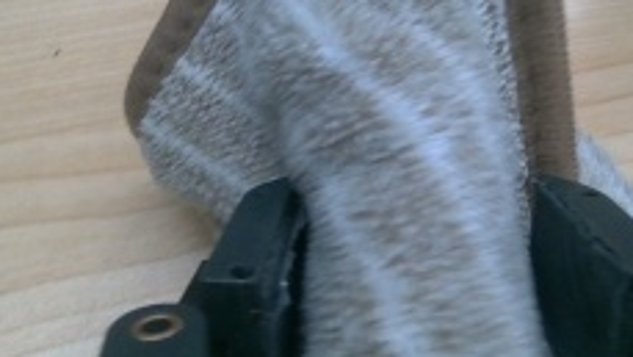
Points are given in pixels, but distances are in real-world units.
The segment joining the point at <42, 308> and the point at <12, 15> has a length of 95 millimeters.
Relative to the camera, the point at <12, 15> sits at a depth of 183 millimeters.
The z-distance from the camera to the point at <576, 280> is 80 millimeters.
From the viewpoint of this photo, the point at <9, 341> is 132 millimeters away.
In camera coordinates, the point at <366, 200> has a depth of 86 millimeters.
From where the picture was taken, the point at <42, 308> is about 135 millimeters away.
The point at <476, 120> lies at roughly 85 millimeters from the camera.
